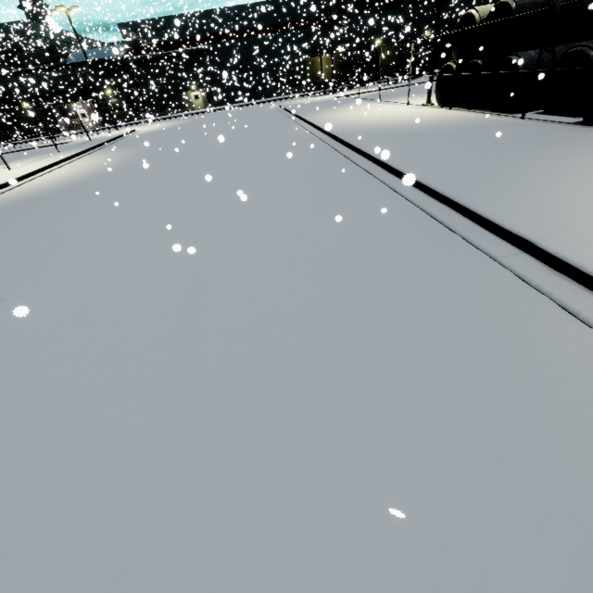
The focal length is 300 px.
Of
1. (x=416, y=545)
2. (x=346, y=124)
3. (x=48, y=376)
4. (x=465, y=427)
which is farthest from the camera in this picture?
(x=346, y=124)

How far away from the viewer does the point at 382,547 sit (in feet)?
6.21

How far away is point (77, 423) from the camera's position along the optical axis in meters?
2.95

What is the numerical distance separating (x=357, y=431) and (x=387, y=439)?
249 mm

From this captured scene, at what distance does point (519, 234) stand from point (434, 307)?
189 cm

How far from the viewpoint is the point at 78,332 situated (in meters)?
4.15

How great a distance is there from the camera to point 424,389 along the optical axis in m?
2.74

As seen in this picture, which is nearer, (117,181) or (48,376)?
(48,376)

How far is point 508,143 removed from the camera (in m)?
8.08

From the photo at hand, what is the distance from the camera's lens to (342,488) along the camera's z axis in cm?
218

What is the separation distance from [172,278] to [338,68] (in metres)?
44.1

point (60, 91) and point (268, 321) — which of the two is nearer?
point (268, 321)

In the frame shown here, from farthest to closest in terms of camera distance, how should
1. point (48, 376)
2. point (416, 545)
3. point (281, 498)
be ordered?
1. point (48, 376)
2. point (281, 498)
3. point (416, 545)

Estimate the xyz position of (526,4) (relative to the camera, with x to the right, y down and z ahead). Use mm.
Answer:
(8457, -10737, 10891)

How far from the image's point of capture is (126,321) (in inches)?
167

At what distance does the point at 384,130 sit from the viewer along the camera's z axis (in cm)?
1197

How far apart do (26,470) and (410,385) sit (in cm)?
353

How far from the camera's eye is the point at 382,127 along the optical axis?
12.6 meters

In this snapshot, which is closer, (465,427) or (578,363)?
(465,427)

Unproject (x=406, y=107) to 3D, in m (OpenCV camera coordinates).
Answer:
(6.09, -10.45, 16.44)

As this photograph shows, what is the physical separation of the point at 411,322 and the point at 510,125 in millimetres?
10292

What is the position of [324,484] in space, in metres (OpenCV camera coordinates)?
(0.21, 1.40, 2.22)

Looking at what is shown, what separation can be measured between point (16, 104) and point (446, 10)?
64.2 metres
